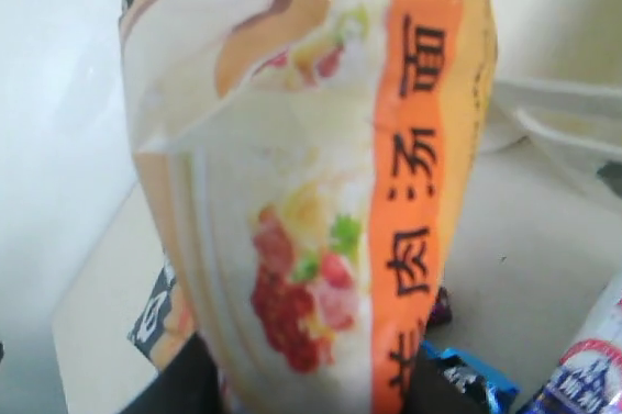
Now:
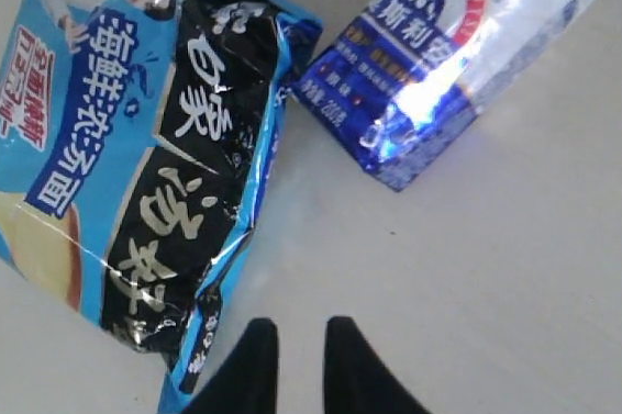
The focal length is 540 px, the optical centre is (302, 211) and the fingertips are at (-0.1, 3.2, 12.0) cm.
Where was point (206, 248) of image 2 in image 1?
out of view
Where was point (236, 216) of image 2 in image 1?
out of view
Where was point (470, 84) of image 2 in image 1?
out of view
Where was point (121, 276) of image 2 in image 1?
out of view
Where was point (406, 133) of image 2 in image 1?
out of view
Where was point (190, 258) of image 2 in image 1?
out of view
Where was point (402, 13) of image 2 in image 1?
[577, 386]
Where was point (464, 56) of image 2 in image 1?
out of view
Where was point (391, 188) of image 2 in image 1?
out of view
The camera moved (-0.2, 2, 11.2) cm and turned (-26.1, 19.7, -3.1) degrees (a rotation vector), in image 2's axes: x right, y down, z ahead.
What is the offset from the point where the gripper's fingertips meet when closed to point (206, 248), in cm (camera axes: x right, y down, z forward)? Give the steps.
Same point in image 1: out of view, so can't triangulate
Depth ≈ 19.6 cm
Right of the camera = (x - centre x) · depth / focal length = (206 - 302) · 19.6 / 540 = -3.5 cm
Down from the camera = (y - centre y) · depth / focal length = (248 - 211) · 19.6 / 540 = 1.3 cm
Offset = (right, down, depth) - fingertips = (-3.5, 1.3, 19.6) - (-0.1, 3.2, 12.0) = (-3.4, -1.9, 7.6) cm
Between the fingers? no
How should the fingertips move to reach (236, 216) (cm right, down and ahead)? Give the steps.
Same point in image 1: out of view, so can't triangulate
Depth ≈ 19.6 cm
Right of the camera = (x - centre x) · depth / focal length = (236 - 302) · 19.6 / 540 = -2.4 cm
Down from the camera = (y - centre y) · depth / focal length = (216 - 211) · 19.6 / 540 = 0.2 cm
Offset = (right, down, depth) - fingertips = (-2.4, 0.2, 19.6) - (-0.1, 3.2, 12.0) = (-2.3, -3.0, 7.6) cm
Between the fingers? no
